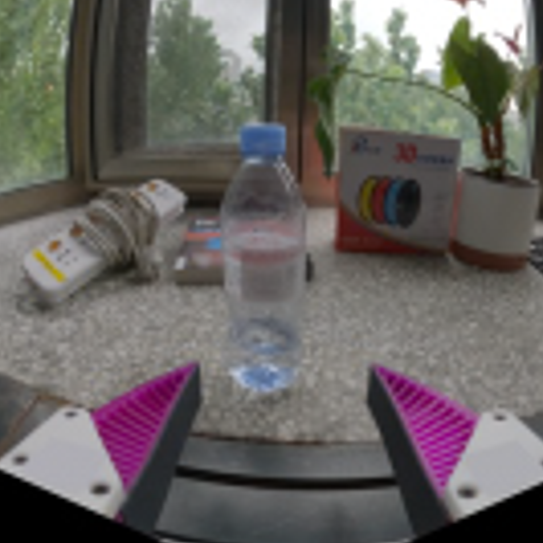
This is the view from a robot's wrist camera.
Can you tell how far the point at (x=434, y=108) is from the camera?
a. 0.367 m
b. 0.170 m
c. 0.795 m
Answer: c
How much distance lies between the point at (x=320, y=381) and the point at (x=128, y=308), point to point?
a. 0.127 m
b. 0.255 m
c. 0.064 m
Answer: b
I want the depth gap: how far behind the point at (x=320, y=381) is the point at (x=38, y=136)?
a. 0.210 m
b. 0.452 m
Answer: b
